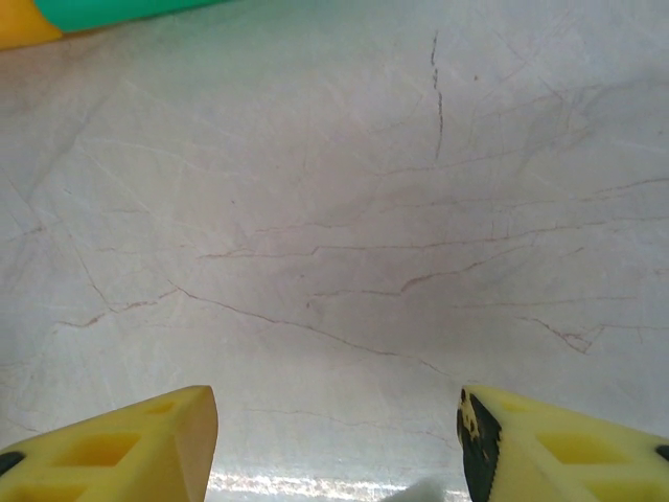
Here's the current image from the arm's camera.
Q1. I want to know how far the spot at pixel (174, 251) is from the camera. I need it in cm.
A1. Roughly 16.9 cm.

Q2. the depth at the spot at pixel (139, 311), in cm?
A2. Roughly 17.2 cm.

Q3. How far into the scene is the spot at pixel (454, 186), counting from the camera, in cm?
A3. Roughly 13.8 cm.

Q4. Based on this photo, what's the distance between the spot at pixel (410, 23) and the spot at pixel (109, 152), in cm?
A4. Roughly 13.8 cm.

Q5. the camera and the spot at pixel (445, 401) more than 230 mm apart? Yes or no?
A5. No.

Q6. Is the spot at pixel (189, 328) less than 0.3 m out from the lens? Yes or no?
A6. Yes.

